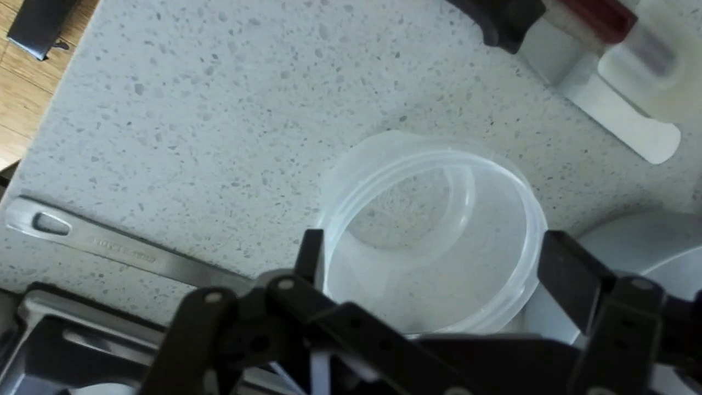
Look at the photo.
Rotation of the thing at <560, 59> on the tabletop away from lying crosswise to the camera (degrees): 31
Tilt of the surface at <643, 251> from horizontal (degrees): 79
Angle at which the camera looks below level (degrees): 63
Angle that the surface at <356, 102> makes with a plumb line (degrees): 90
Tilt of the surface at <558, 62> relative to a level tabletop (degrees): 2
